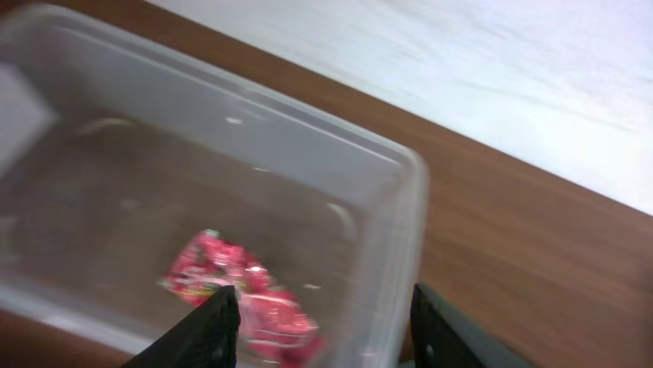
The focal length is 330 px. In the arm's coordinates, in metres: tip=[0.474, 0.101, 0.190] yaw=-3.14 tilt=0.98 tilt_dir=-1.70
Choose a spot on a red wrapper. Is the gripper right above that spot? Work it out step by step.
Red wrapper: pixel (214, 264)
Where the gripper would land: (278, 344)
Error right in the image: about -0.058 m
Error up in the image: about 0.059 m
Image right, in the arm's axes = (cos(yaw), sin(yaw)) = (cos(-3.14), sin(-3.14)) = (-1.000, -0.002)
Image up, in the arm's axes = (-sin(yaw), cos(yaw)) = (0.002, -1.000)
Move = error right * image right + error up * image up = -0.058 * (-1.000, -0.002) + 0.059 * (0.002, -1.000) = (0.058, -0.059) m
Goal = tip + move = (0.474, 0.101) + (0.058, -0.059) = (0.532, 0.042) m
Distance to move = sqrt(0.058^2 + (-0.059)^2) = 0.083 m
Lined up (within 0.02 m)? 0.083 >= 0.02, so no
